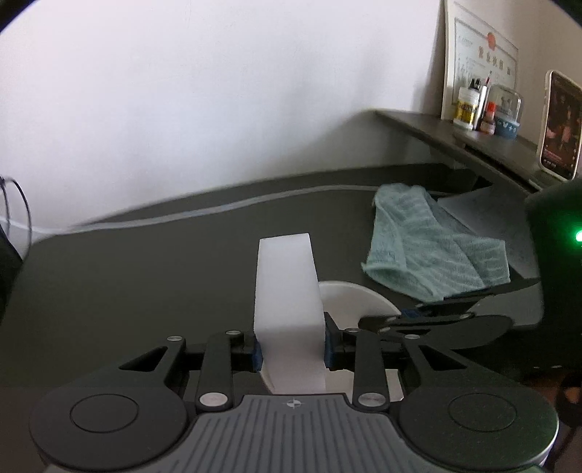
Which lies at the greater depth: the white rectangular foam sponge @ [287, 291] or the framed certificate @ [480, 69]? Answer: The framed certificate is farther.
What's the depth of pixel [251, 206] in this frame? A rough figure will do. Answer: It's about 40 cm away.
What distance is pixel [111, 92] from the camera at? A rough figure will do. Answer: Around 28 cm.
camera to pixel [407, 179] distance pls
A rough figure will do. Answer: It's about 51 cm away.
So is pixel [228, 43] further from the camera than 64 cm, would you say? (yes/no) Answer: no
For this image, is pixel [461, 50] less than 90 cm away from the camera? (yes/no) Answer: yes
